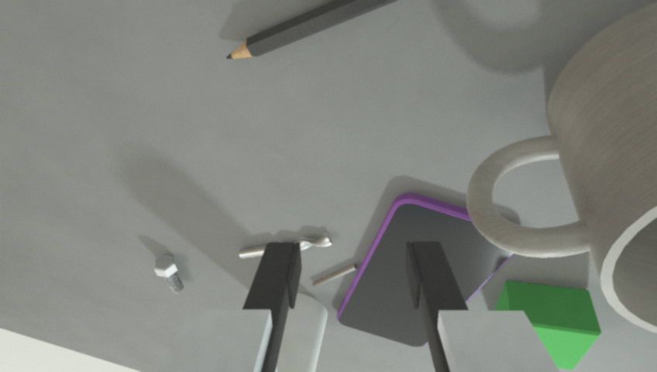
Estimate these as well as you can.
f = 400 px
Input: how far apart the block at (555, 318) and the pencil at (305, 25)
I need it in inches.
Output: 8.5 in
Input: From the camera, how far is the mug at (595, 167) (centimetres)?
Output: Estimated at 12.6 cm.
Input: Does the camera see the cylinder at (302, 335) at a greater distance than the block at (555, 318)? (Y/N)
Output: Y
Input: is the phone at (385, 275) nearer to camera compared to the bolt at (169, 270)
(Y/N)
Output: Y
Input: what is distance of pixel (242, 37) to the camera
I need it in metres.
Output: About 0.184 m.
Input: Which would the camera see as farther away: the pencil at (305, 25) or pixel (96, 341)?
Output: Pixel (96, 341) is the farther one.
